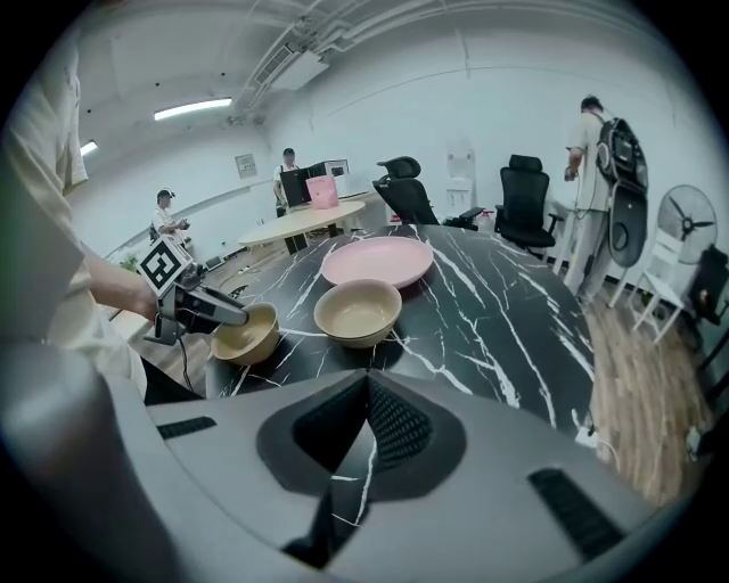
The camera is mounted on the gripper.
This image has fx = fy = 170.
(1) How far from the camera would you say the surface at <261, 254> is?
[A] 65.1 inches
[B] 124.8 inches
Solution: B
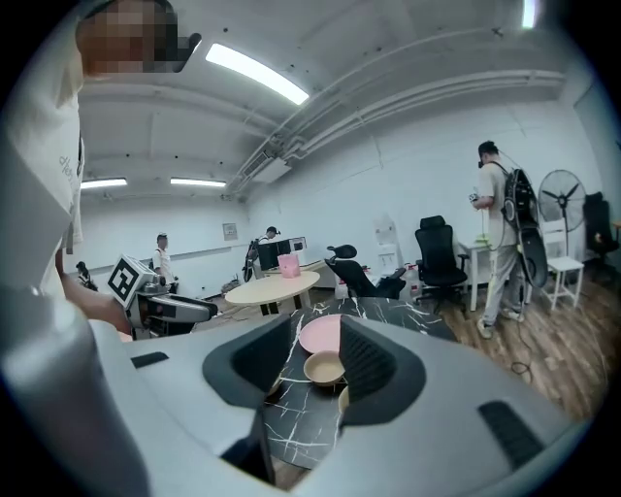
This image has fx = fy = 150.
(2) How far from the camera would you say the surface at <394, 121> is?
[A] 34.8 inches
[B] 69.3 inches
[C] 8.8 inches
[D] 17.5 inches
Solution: B
